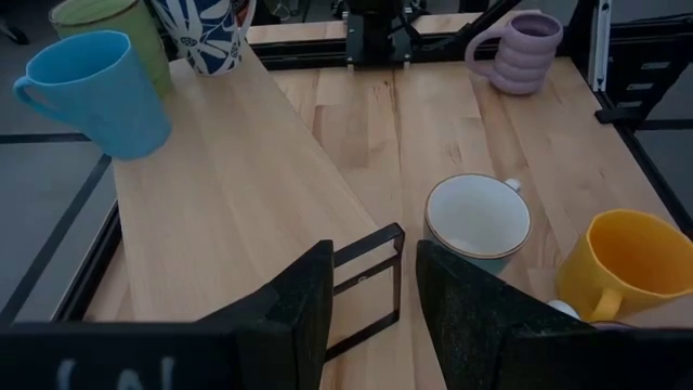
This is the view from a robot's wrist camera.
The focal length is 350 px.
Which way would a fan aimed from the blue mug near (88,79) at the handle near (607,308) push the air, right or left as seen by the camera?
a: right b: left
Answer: a
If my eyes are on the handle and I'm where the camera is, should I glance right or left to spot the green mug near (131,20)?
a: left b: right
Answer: a
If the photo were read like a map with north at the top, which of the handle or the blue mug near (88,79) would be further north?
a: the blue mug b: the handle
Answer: a
